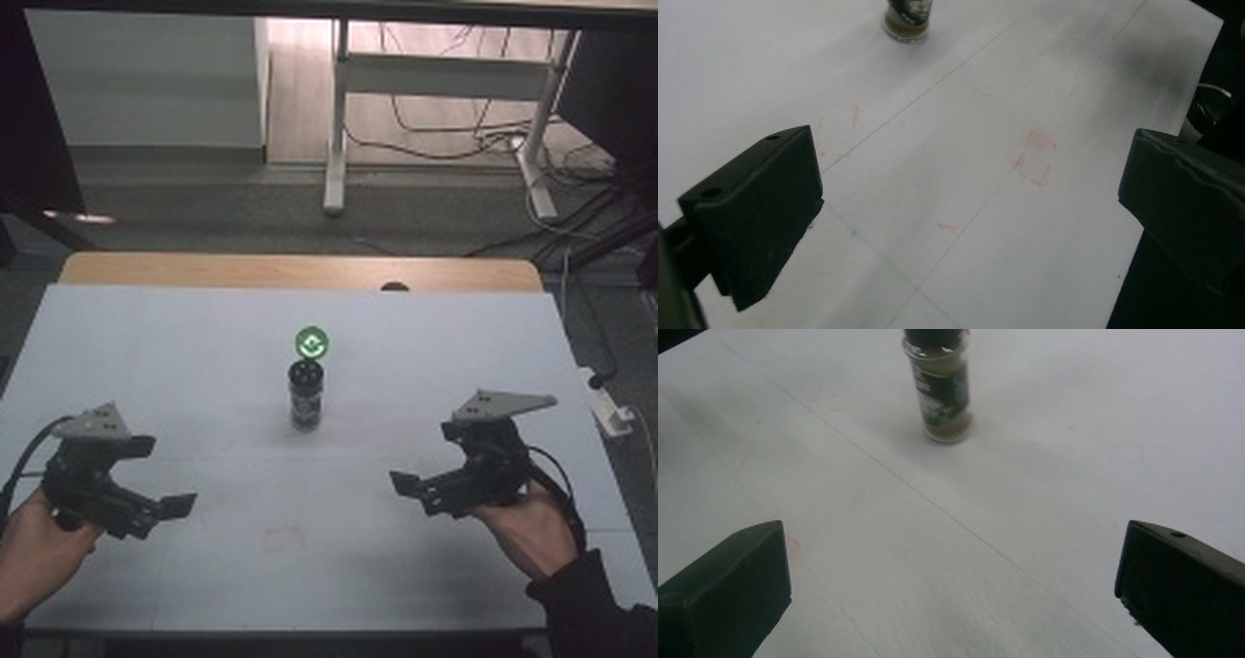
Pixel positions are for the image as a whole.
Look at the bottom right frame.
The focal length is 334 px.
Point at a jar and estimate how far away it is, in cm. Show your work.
Location: (939, 387)
Edge pixels: (915, 385), (968, 385)
Size in the image = 968 - 915 = 53 px
Physical size ~ 3.6 cm
Depth = focal length * physical size / size in the image = 334 * 3.6 / 53 = 22.7 cm
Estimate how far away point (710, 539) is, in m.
0.252
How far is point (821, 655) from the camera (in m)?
0.192
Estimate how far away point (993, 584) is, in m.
0.197
